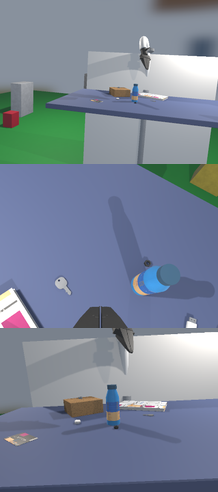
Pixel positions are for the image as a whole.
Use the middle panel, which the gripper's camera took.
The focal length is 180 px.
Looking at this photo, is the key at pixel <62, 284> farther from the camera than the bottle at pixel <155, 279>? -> yes
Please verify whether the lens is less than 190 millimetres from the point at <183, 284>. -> no
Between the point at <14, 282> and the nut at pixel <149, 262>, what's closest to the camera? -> the point at <14, 282>
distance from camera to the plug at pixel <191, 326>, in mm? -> 351 millimetres
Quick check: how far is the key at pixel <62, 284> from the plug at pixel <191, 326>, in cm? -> 26.6 centimetres
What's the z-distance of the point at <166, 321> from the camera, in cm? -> 35.4 centimetres
